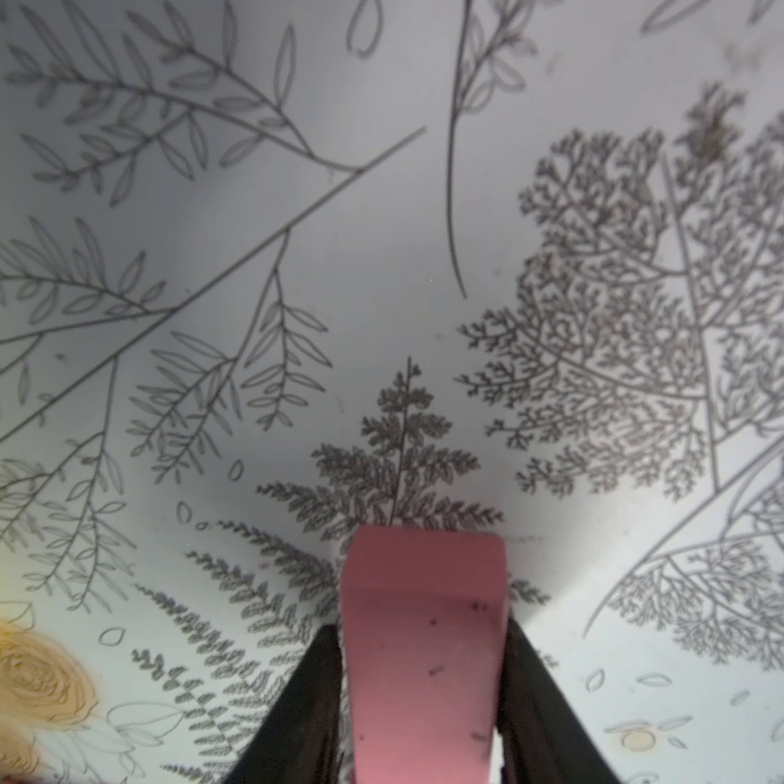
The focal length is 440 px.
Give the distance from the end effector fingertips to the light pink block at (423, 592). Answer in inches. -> Approximately 0.9 in.
